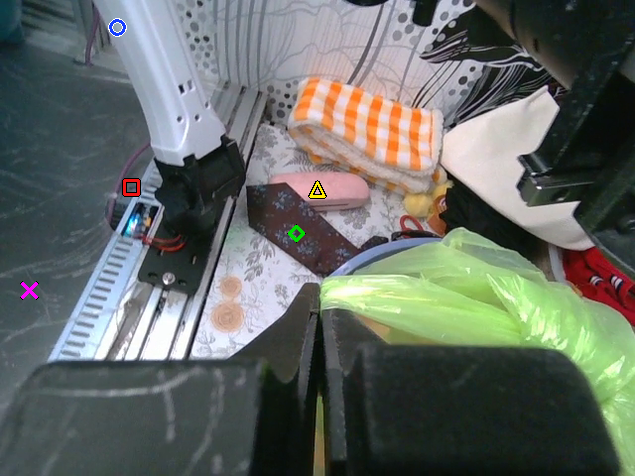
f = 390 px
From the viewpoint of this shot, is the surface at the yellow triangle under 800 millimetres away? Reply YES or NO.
YES
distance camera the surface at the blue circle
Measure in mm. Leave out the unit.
292
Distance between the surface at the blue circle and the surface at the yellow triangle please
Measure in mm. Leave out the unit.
335
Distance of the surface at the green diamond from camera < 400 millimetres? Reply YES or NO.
NO
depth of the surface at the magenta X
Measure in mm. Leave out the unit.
419
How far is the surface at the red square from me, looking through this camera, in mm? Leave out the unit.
525
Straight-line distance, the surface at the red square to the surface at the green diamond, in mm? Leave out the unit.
234
